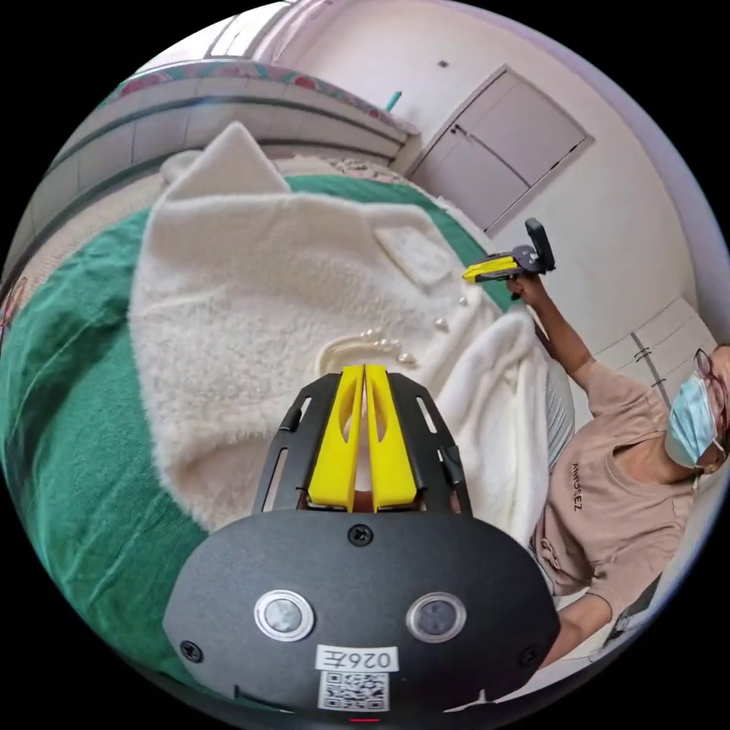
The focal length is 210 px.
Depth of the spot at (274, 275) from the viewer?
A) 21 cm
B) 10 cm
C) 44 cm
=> A
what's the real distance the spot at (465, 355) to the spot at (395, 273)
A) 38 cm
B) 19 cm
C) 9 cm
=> B
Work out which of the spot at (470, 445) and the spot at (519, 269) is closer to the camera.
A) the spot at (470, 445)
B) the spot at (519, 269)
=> A
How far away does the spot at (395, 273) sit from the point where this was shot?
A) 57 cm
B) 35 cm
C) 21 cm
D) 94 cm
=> B
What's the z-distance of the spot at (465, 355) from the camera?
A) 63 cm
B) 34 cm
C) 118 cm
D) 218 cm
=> B
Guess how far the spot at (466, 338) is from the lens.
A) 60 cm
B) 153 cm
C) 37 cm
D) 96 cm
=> C
